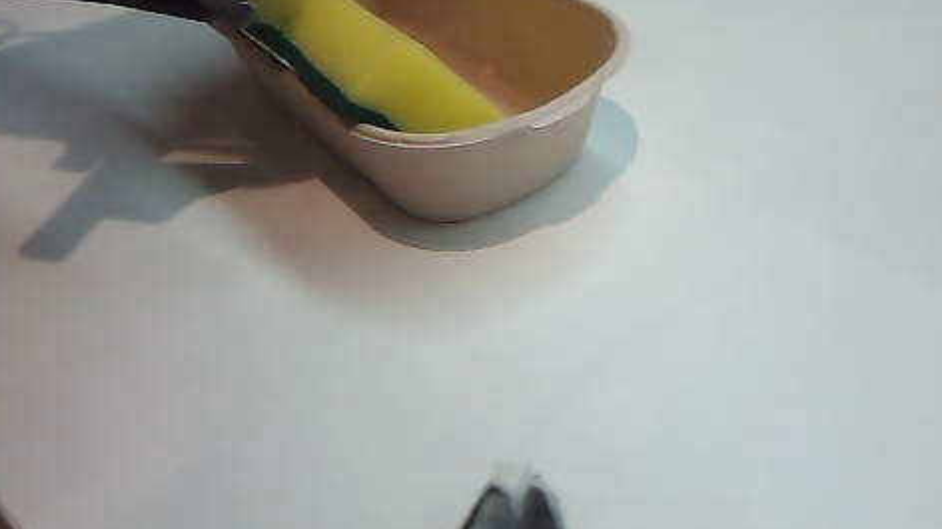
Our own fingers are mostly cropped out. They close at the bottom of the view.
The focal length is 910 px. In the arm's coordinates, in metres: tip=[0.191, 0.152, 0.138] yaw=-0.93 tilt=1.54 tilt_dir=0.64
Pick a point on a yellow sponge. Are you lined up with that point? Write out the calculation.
Yellow sponge: at (356, 52)
Going straight down, the gripper lands: below the picture
Offset right in the picture ≈ -0.084 m
Offset up in the picture ≈ 0.234 m
Picture right, in the arm's axes = (cos(yaw), sin(yaw)) = (cos(-0.93), sin(-0.93)) = (0.598, -0.802)
Picture up, in the arm's axes = (-sin(yaw), cos(yaw)) = (0.802, 0.598)
Move = offset right × picture right + offset up × picture up = -0.084 × (0.598, -0.802) + 0.234 × (0.802, 0.598) = (0.137, 0.207) m
Goal = tip + move = (0.191, 0.152) + (0.137, 0.207) = (0.328, 0.359) m
Length of the move = √(0.137² + 0.207²) = 0.248 m
Lined up (within 0.02 m)? 0.248 ≥ 0.02, so no
